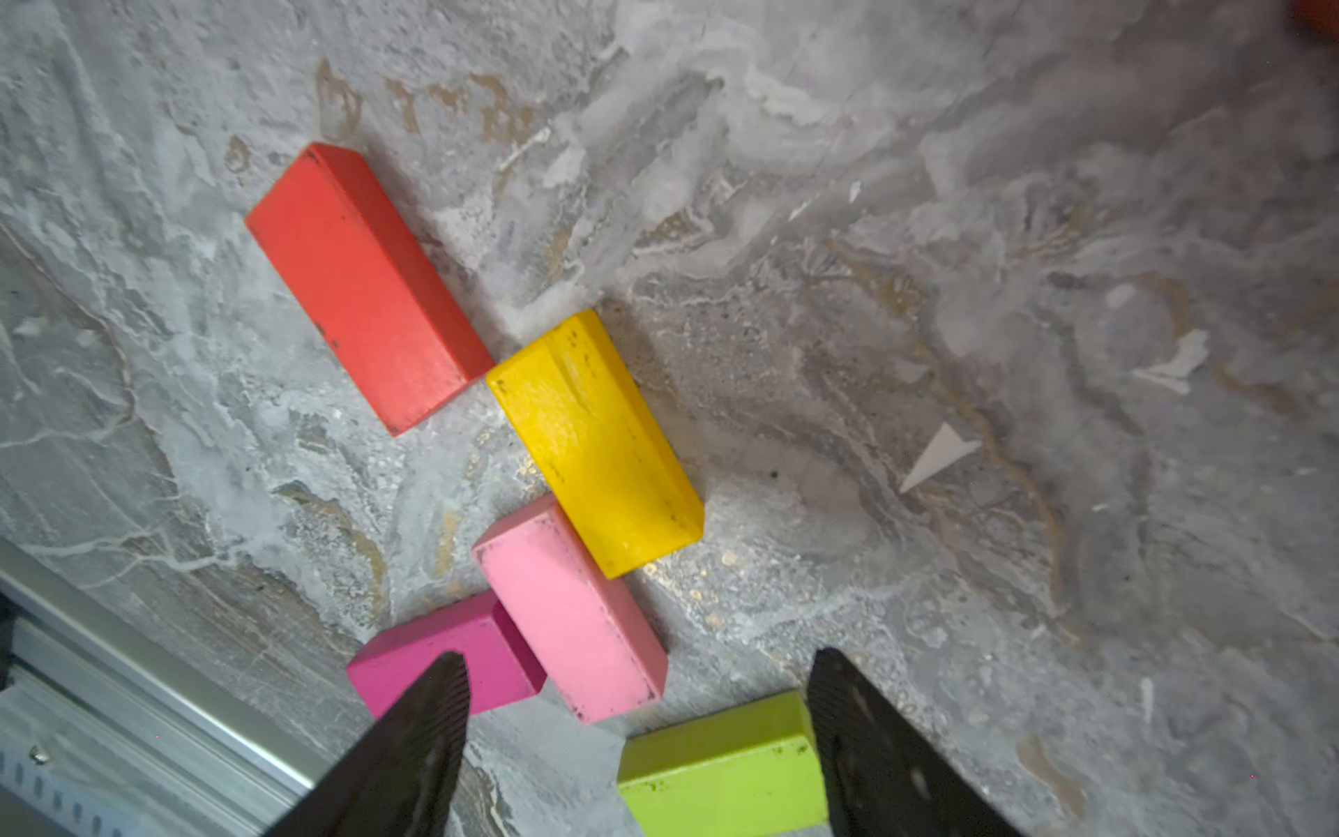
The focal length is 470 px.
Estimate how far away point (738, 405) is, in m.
0.119
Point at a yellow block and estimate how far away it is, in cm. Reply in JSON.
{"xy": [595, 441], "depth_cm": 11.3}
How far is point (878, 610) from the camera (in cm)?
12.8
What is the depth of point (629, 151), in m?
0.108
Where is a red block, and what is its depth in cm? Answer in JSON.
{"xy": [365, 289], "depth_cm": 11.3}
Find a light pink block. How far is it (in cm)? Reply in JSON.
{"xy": [572, 608], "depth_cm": 12.6}
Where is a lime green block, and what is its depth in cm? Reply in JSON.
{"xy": [725, 769], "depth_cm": 13.2}
